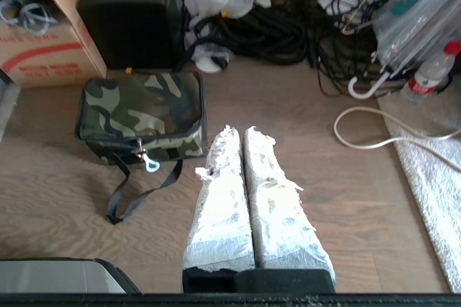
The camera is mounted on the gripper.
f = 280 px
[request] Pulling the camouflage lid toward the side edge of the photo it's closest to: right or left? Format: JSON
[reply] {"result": "left"}
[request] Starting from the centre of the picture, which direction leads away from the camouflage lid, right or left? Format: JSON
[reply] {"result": "right"}
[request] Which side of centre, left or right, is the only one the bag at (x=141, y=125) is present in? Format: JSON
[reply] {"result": "left"}
